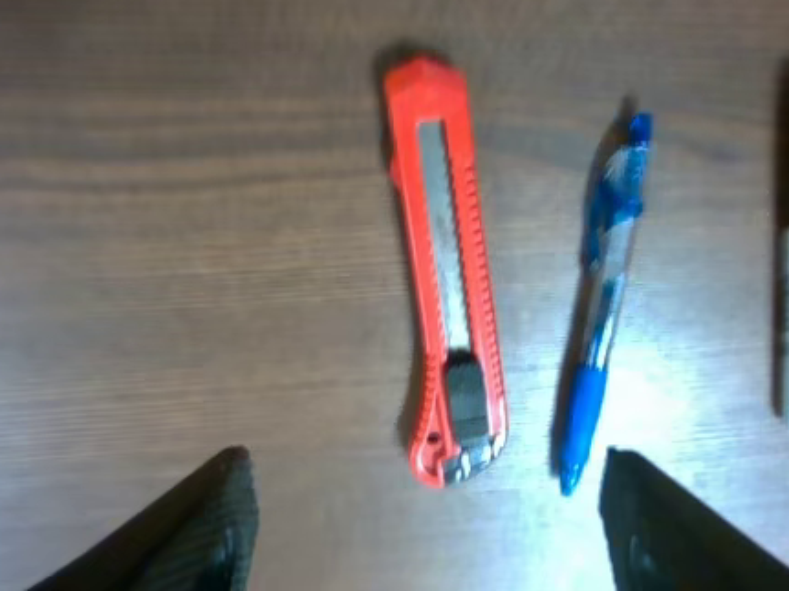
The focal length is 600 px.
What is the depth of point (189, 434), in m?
0.208
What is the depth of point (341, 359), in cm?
20.7
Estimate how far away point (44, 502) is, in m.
0.209
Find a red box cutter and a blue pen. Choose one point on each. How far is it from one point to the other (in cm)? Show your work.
Red box cutter: at (460, 436), depth: about 20.8 cm
Blue pen: at (617, 205), depth: about 19.6 cm
Offset across the image: about 9.5 cm
Depth offset = 20.8 - 19.6 = 1.2 cm
Total distance = sqrt(offset across the image^2 + depth offset^2) = sqrt(9.5^2 + 1.2^2) = 9.6 cm
